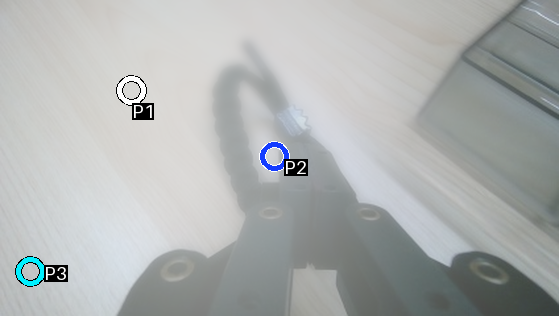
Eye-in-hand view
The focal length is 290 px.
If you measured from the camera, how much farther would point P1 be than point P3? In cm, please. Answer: 3.8
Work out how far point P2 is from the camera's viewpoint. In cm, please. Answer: 11.6
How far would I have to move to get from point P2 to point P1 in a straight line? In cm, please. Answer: 8.0
